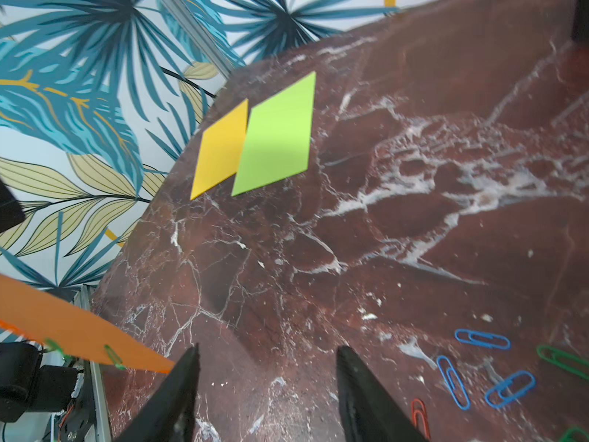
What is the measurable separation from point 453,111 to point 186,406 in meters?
0.317

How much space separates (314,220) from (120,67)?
2.136ft

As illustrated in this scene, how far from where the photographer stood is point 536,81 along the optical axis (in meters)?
0.241

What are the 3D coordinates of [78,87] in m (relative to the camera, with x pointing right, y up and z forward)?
(-0.515, 0.296, 0.529)

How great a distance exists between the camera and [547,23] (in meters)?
0.260

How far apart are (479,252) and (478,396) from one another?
9.1 cm

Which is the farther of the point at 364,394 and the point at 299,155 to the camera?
the point at 299,155

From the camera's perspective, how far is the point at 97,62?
0.545 metres

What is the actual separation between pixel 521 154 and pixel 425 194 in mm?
71

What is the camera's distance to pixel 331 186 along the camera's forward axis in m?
0.313

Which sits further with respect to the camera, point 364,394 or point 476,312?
point 476,312

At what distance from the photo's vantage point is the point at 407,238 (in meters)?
0.239

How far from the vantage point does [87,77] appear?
1.759 ft

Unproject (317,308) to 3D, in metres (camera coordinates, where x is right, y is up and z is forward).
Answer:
(0.021, -0.081, 0.253)

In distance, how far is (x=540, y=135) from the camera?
0.221 metres

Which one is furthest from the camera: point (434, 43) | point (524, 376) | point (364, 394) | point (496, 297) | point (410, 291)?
point (434, 43)

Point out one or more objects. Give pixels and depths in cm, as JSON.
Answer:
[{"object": "yellow sheet", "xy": [221, 149], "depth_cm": 52.3}]

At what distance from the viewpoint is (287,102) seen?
45.5cm
